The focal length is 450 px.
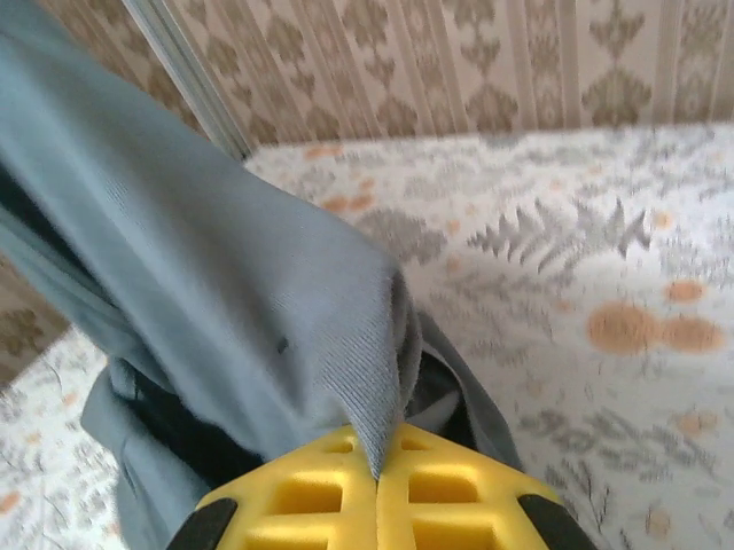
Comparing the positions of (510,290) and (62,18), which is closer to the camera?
(510,290)

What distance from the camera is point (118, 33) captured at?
67.3cm

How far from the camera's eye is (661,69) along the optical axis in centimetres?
44.7

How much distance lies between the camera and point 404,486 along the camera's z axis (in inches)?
2.62

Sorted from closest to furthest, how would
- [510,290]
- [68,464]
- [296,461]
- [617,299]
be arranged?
[296,461]
[617,299]
[510,290]
[68,464]

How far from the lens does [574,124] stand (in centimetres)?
52.9

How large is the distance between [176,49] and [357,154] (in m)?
0.361

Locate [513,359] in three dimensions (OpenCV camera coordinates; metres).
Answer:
(0.107, 0.063, 0.333)

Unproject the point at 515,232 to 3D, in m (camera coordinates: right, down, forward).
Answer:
(0.139, -0.041, 0.427)

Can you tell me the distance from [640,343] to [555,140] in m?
0.288

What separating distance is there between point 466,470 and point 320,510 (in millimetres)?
24

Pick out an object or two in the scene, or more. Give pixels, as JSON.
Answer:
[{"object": "t-shirt", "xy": [229, 264]}]

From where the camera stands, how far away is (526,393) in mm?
311

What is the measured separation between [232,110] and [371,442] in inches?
32.81

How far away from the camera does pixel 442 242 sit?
1.493 ft

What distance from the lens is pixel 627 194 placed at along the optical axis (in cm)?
41.1

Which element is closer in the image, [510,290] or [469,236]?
[510,290]

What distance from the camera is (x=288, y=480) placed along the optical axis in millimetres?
70
